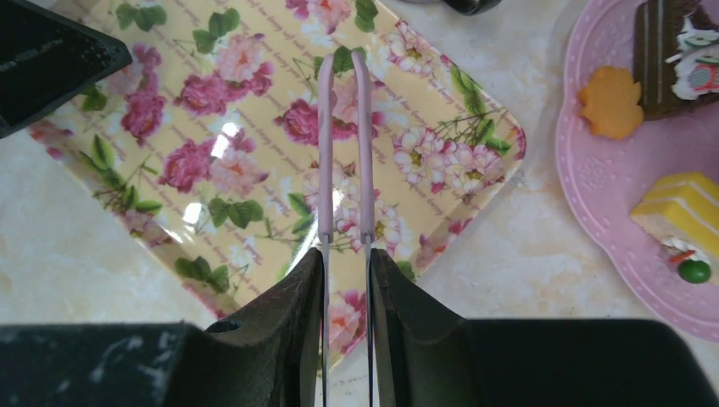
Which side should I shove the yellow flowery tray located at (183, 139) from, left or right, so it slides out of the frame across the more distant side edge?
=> Left
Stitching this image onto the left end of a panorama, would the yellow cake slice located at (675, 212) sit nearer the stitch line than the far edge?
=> Yes
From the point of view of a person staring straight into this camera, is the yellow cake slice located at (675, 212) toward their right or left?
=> Left
